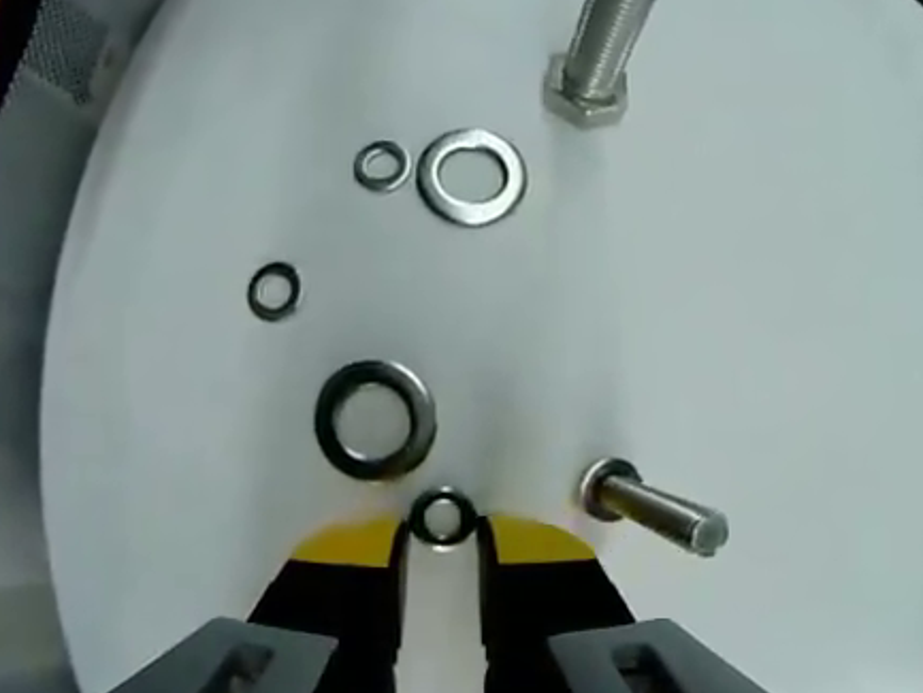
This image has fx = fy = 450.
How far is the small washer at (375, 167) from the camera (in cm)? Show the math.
True size ≈ 1.9 cm
Opposite edges: (354, 167), (410, 167)
Size in pixels = 410 - 354 = 56 px
Distance from the camera = focal length · true size / size in pixels = 450 · 1.9 / 56 = 15.3 cm
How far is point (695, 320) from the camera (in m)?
0.129
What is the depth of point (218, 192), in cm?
14.7
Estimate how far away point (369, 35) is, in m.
0.158
